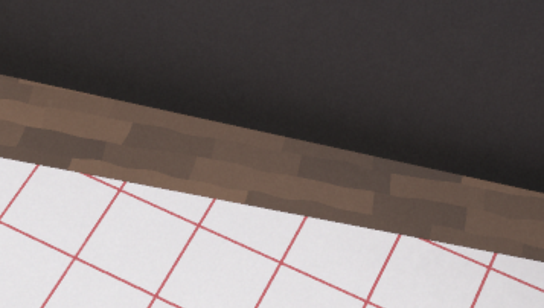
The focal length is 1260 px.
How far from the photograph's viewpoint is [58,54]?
0.439 m

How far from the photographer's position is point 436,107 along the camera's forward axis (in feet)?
1.368

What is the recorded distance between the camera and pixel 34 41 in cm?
43.6

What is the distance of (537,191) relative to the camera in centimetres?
44.1

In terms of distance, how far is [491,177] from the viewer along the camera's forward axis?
0.441m

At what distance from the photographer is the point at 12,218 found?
42.2 centimetres

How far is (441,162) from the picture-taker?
0.440 meters

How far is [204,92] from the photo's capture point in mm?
438

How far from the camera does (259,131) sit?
0.449m
